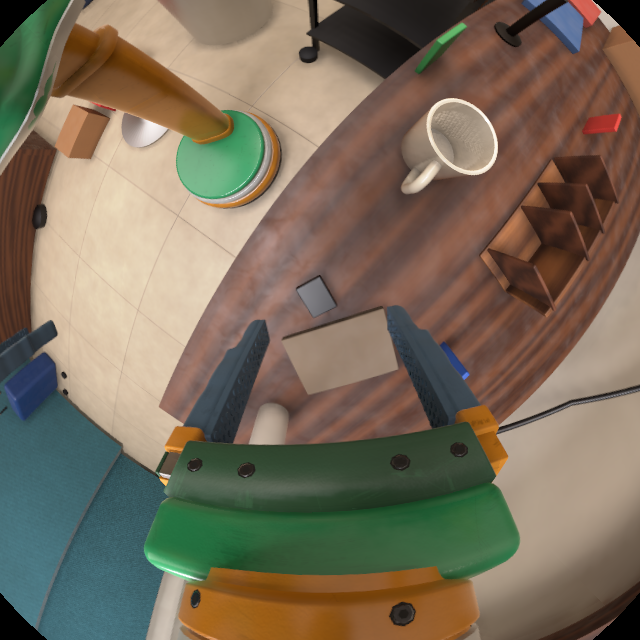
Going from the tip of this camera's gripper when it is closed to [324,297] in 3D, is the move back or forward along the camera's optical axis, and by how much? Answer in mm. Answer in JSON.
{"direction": "forward", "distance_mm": 139}

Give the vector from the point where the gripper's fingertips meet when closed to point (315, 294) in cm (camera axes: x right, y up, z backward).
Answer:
(-1.0, 3.4, -13.7)

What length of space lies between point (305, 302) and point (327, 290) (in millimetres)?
31

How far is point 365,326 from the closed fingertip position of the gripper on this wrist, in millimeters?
161

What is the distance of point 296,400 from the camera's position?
0.389 metres

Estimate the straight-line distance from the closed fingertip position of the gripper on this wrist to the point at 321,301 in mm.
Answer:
143

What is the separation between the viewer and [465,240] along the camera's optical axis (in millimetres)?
280

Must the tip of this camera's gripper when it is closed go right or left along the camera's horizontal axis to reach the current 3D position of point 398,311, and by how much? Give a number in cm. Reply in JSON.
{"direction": "right", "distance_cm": 4.4}

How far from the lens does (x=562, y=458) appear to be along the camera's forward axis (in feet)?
1.140

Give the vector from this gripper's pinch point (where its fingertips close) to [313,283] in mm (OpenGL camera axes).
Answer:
(-12, 46, -132)

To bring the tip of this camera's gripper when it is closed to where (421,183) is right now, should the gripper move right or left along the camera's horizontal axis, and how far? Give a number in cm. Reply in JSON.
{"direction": "right", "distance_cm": 8.5}

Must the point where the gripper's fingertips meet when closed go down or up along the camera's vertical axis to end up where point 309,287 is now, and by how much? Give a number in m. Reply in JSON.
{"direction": "up", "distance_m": 0.042}

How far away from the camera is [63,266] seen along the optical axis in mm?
1057

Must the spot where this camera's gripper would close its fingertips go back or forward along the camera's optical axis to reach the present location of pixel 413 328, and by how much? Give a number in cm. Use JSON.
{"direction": "back", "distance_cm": 4.0}

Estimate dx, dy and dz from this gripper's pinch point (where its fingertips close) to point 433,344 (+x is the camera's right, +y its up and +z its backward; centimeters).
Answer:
(4.9, -0.9, 5.6)

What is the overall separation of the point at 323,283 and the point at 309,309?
0.124ft

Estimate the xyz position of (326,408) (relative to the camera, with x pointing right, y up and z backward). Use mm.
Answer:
(11, -144, -396)

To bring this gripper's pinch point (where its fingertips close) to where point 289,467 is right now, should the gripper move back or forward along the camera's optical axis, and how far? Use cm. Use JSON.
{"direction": "back", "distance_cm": 11.5}

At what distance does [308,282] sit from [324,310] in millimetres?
41

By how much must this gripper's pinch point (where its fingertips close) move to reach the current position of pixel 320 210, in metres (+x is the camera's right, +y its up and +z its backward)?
(-0.004, 0.129, -0.105)
